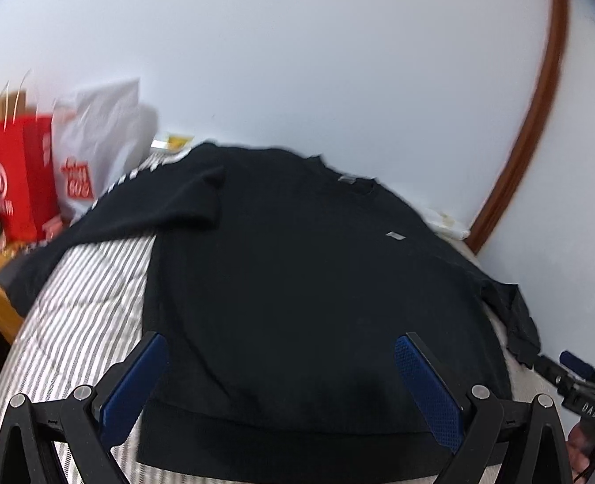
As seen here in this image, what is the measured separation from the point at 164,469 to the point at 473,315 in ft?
1.651

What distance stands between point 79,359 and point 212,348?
13.2 centimetres

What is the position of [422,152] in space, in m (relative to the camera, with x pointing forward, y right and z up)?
(0.660, 0.344, 0.247)

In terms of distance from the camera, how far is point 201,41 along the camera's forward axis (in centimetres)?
44.9

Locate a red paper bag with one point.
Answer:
(14,180)

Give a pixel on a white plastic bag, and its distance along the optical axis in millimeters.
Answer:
[104, 143], 439 millimeters

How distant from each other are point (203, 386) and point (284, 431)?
0.246 feet

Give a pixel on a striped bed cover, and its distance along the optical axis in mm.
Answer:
(78, 302), 212 mm

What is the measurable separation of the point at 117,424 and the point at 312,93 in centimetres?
64.5

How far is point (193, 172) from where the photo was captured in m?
0.422

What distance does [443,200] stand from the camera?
29.62 inches

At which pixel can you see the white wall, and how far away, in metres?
(286,59), 0.502 metres

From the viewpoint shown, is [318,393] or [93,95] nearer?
[318,393]

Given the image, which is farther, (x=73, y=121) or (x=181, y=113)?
(x=181, y=113)

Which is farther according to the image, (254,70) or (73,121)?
(254,70)

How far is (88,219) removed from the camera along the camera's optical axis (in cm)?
30.4

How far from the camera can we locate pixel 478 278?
1.535 ft

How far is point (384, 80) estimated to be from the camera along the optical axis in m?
0.545

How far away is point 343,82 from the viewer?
54.5 cm

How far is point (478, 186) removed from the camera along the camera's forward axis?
73.5 centimetres

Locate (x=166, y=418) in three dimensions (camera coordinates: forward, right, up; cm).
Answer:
(14.9, -9.4, -12.7)
